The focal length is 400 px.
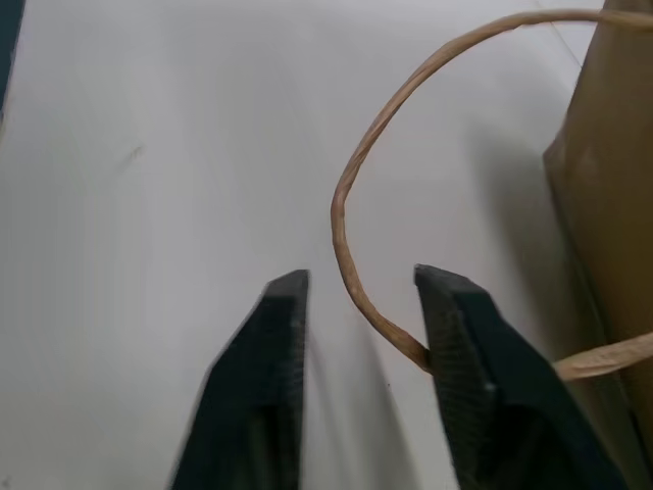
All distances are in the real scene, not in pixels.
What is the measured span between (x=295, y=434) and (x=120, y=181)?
12.2cm

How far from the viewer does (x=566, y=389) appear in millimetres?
61

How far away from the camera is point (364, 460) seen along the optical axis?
0.405ft

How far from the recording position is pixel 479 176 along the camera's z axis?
0.681 ft

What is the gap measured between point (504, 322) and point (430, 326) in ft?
0.065

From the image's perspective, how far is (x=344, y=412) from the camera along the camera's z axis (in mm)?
127

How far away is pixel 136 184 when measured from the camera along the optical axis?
150 millimetres

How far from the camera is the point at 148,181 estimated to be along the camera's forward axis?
152mm

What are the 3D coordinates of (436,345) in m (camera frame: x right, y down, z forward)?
(0.024, 0.021, 0.084)

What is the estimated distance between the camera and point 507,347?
0.213ft

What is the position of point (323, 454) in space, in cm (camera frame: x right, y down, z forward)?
(0.0, 6.3, 12.1)

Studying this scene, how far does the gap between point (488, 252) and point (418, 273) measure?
0.101m

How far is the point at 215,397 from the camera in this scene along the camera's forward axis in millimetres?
63

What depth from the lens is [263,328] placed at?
7.2cm

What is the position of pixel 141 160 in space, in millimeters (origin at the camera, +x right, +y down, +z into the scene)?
(-71, -33, 156)
